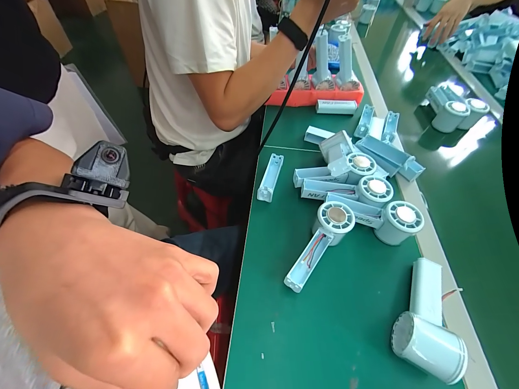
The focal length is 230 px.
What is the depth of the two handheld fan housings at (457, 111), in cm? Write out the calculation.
Edge pixels: (431, 107), (489, 107)
True size: about 15.6 cm
Apparent size = 489 - 431 = 58 px
Distance from the camera = focal length * true size / apparent size = 230 * 15.6 / 58 = 61.9 cm
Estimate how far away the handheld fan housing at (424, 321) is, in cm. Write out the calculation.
Edge pixels: (415, 260), (454, 384)
True size: about 17.2 cm
Apparent size = sqrt((454 - 415)^2 + (384 - 260)^2) = 130 px
Distance from the camera = focal length * true size / apparent size = 230 * 17.2 / 130 = 30.4 cm
